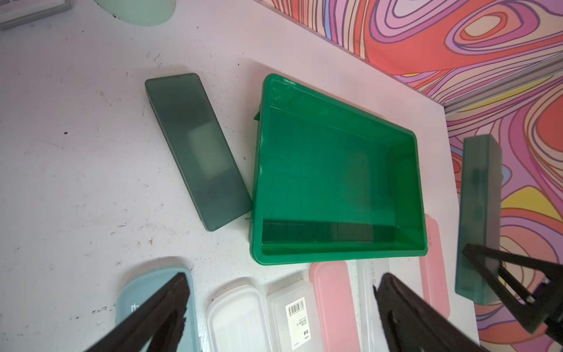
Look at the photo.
Laterally, the green storage box at (339, 194) lies away from the gripper tips by 11.1 centimeters to the right.
The forward distance from the fingertips along the approach axis to the green storage box at (339, 194) is 26.2 centimeters.
